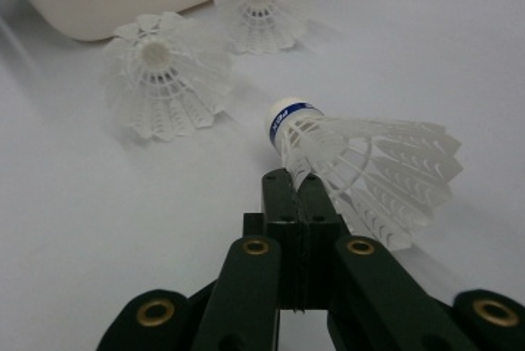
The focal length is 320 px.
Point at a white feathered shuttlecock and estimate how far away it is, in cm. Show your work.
Location: (384, 165)
Edges: (283, 162), (449, 193)
Size in the image = sqrt((449 - 283)^2 + (193 - 162)^2) = 169 px
Physical size: about 6.0 cm
Depth = focal length * physical size / size in the image = 320 * 6.0 / 169 = 11.4 cm
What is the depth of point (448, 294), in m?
0.119
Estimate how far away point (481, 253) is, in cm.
13.0
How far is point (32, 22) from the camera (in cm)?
26.1
